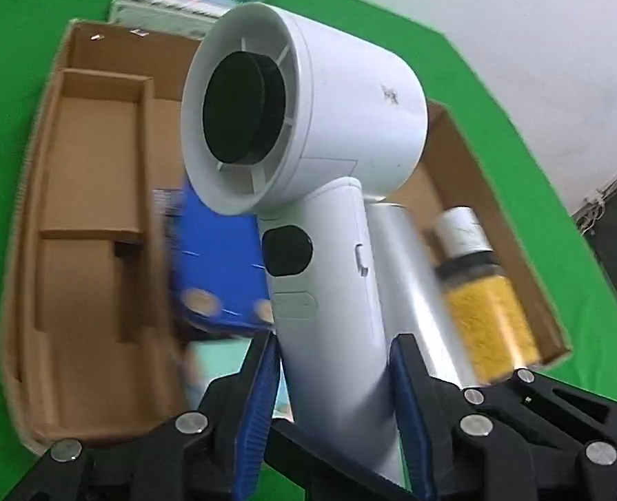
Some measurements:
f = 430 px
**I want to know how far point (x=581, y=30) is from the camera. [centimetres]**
101.2 cm

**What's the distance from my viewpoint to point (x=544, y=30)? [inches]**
39.6 in

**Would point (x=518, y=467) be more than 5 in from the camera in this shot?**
no

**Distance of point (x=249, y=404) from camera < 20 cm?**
yes

